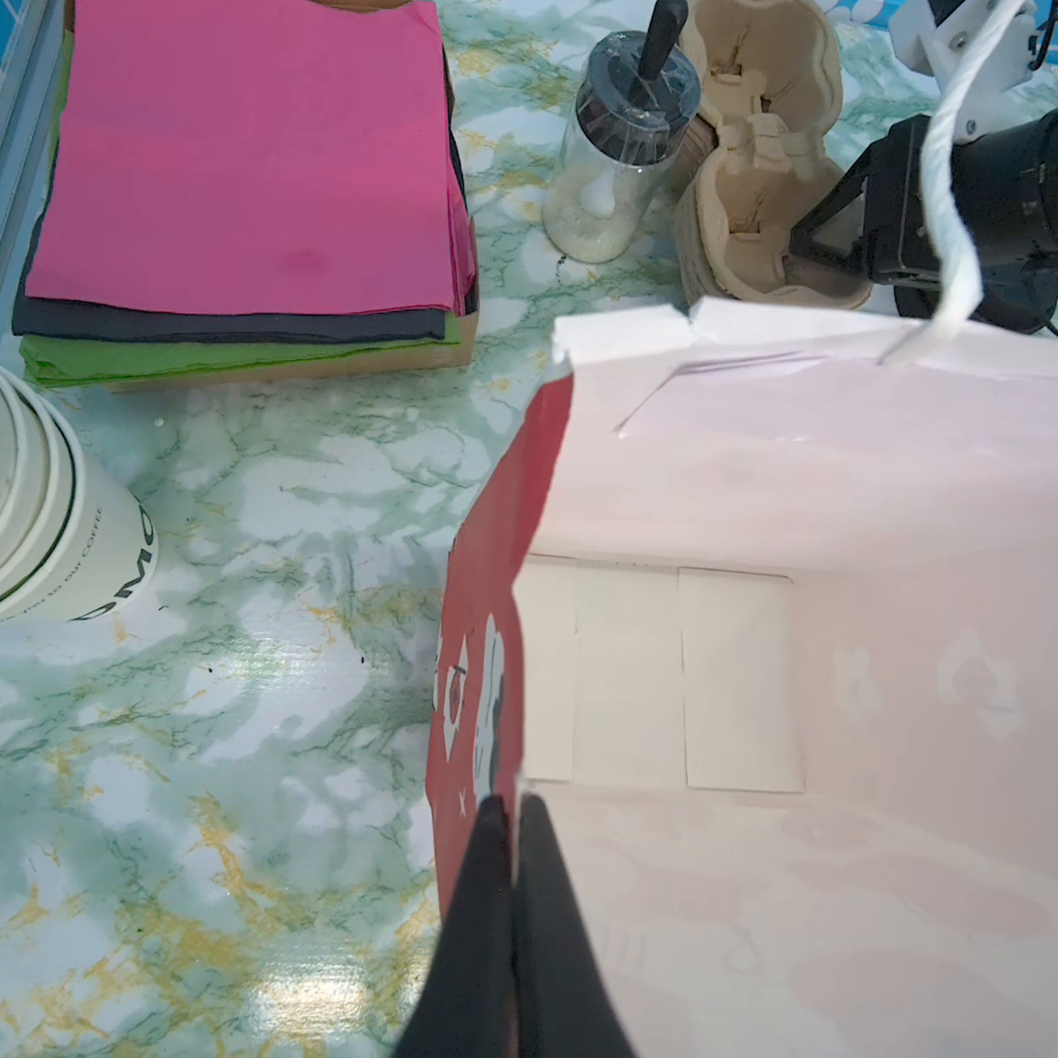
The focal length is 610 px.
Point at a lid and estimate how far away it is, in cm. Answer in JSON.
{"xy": [637, 100], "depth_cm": 31.4}
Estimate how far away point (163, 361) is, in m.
0.287
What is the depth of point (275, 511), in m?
0.339
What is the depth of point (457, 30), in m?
0.452
